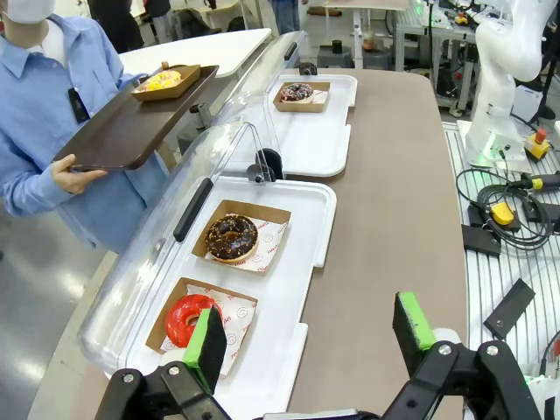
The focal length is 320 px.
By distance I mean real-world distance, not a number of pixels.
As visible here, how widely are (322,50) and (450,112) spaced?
118.9 cm

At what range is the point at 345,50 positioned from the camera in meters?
2.36

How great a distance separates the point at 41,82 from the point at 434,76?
2.59m

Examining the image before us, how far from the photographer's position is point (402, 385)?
374 mm

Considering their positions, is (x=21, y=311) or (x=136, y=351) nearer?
(x=136, y=351)

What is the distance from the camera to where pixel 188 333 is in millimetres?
429

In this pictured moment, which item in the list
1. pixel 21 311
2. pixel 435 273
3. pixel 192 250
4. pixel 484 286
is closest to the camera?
pixel 435 273

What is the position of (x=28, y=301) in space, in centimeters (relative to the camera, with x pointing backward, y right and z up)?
(-157.6, -166.0, -57.5)

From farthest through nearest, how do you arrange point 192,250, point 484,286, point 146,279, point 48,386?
point 48,386 > point 484,286 > point 192,250 > point 146,279

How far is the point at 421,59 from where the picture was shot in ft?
8.40

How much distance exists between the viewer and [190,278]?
19.33 inches

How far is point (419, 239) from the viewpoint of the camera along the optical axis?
0.52 meters

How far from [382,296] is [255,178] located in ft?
1.06

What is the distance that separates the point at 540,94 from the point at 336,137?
1989 millimetres

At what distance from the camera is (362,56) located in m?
2.31

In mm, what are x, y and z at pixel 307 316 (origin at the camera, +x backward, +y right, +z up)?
(-463, 43, -154)

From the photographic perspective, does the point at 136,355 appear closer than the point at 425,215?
Yes

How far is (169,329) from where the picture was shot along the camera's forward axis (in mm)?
435

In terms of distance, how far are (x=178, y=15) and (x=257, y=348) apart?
11.583 ft

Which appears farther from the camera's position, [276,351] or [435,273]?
[435,273]

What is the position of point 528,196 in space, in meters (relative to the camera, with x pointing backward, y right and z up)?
(-0.689, 0.690, 0.050)

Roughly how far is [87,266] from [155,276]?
1787 mm

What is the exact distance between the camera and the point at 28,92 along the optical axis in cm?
46.3
